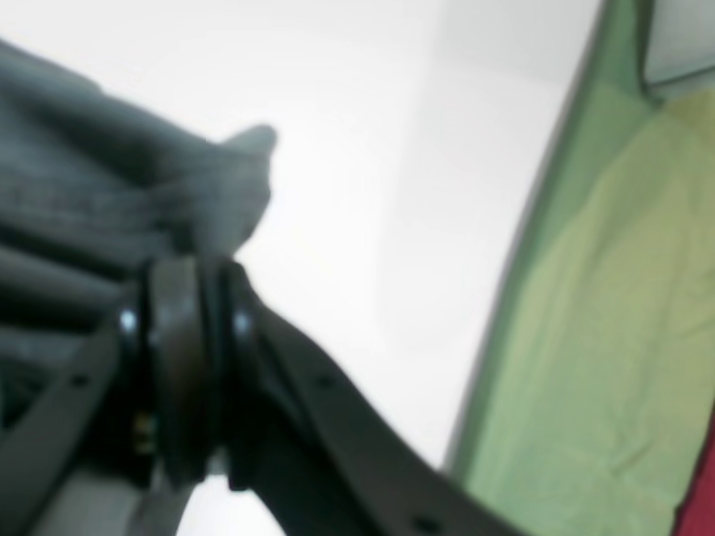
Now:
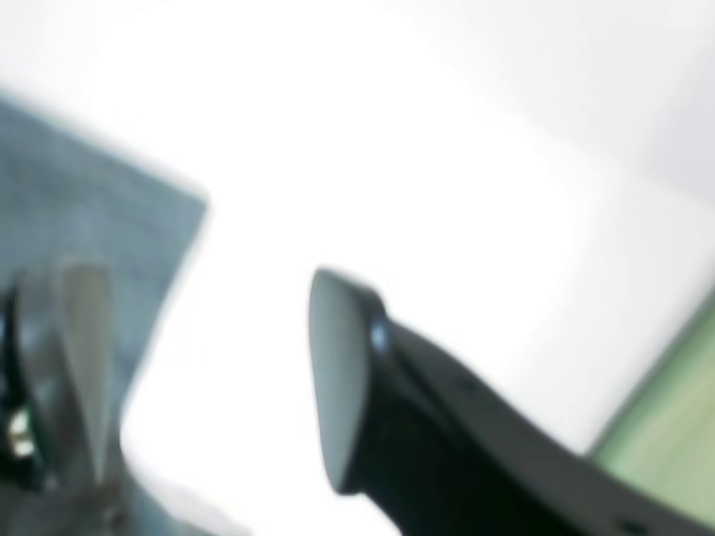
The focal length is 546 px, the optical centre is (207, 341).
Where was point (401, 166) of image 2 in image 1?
[210, 87]
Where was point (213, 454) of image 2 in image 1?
hidden
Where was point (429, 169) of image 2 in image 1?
[239, 86]
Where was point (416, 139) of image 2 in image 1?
[217, 63]
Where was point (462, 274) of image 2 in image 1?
[308, 175]
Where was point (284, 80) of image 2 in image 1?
[74, 30]
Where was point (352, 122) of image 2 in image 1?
[150, 56]
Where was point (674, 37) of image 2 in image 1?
out of view
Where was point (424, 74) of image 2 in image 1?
[205, 8]
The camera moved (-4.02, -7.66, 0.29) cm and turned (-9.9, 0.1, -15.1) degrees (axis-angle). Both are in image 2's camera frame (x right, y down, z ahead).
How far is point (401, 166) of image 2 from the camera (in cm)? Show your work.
Match in image 1: (210, 87)
Lens distortion: small
Without the rotation = (210, 87) rotated by (9.9, -0.1, 15.1) degrees = (295, -27)
Parallax in y = -27 - 166 = -193 px
Pixels from centre = -27 - 341 = -368 px
Depth = (focal length · move down - pixels from centre · move ahead) / parallax = (546 · (-7.66) - (-368) · 0.29) / (-193) = (-4182.36 - (-106.72)) / (-193) = -4075.64 / (-193) = 21.1 cm
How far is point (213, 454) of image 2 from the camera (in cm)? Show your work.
Match in image 1: hidden, so can't triangulate
Depth ≈ 21.2 cm
